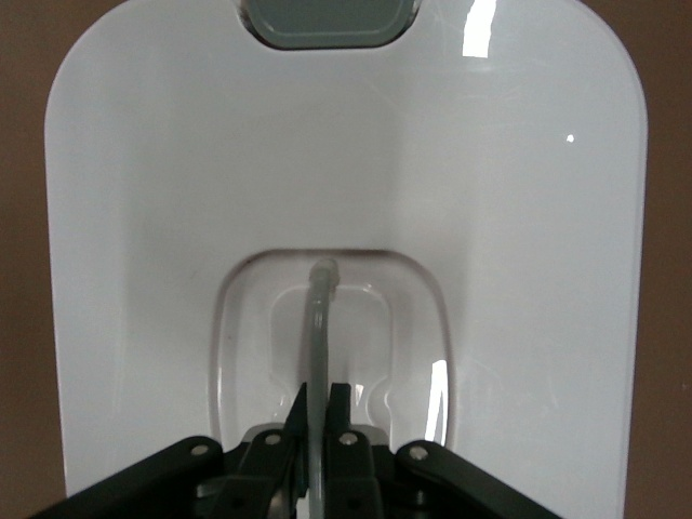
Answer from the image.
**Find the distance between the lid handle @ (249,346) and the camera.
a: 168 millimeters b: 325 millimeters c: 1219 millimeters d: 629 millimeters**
a

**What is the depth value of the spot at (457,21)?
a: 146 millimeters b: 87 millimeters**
a

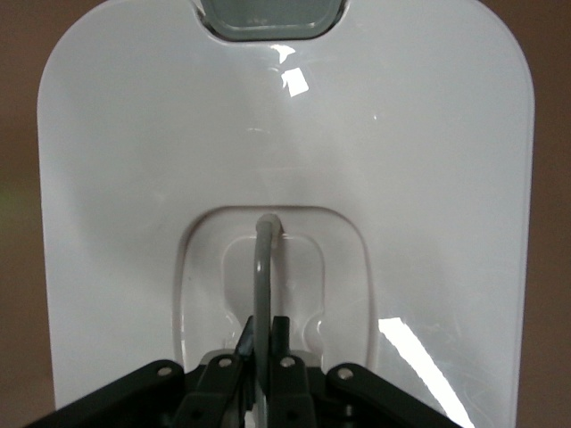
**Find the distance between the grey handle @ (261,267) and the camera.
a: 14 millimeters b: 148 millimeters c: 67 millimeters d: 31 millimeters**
b

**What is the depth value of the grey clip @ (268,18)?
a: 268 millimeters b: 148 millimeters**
b

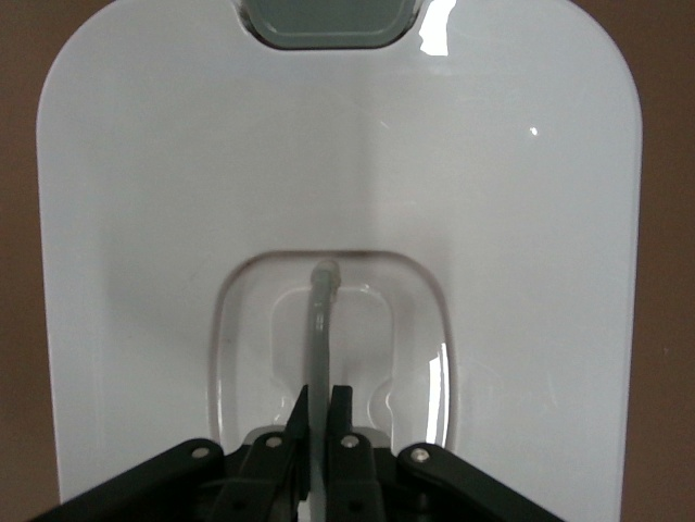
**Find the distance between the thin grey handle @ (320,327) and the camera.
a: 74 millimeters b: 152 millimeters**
b

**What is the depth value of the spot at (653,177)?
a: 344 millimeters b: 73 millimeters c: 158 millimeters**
a

